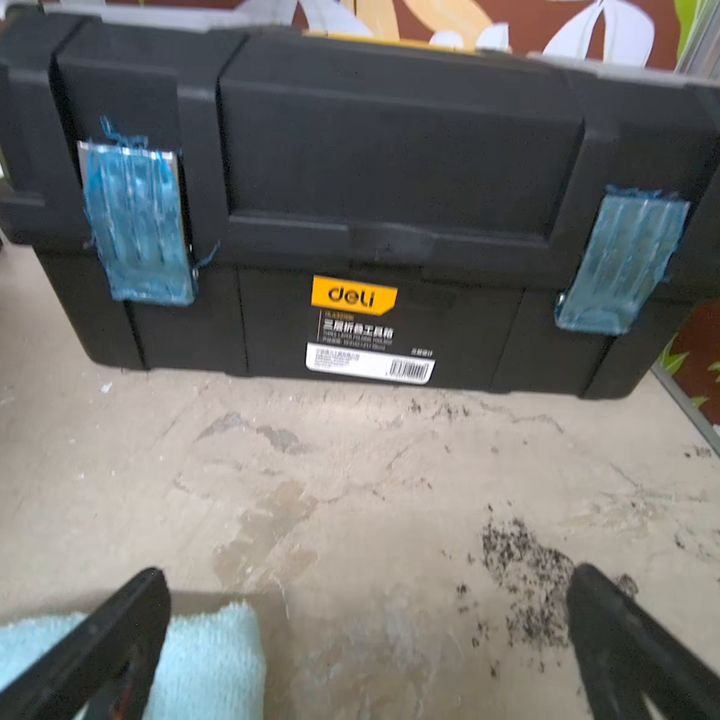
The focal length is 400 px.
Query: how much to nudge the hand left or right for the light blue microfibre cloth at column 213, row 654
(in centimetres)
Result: Approximately 5.5 centimetres to the left.
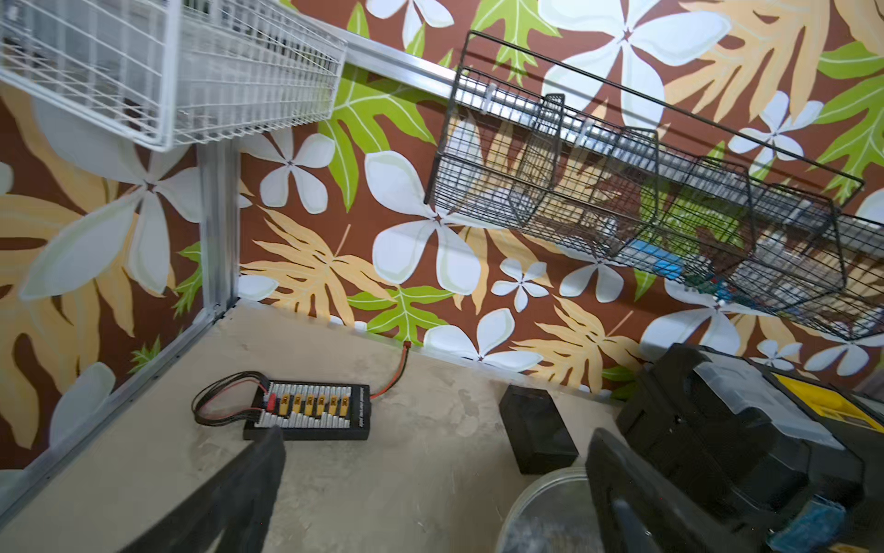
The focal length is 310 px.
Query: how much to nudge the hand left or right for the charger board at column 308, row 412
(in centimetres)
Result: Approximately 15.9 centimetres to the left.
